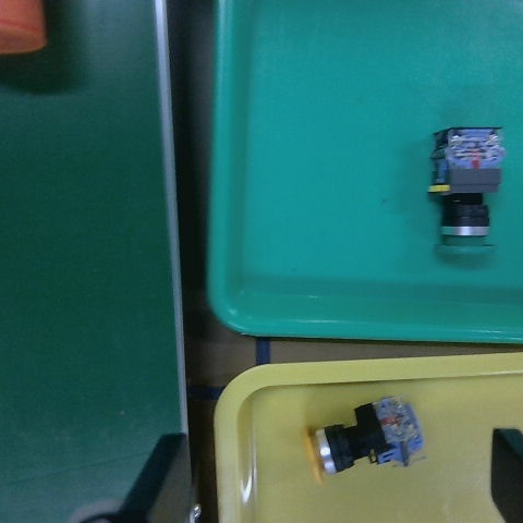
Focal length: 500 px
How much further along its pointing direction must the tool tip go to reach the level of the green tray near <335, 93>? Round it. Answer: 7 inches
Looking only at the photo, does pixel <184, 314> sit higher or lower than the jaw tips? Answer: higher
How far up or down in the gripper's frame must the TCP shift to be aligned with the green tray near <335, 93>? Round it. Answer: up by 6 inches
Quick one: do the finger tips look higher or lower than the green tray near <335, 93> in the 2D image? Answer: lower
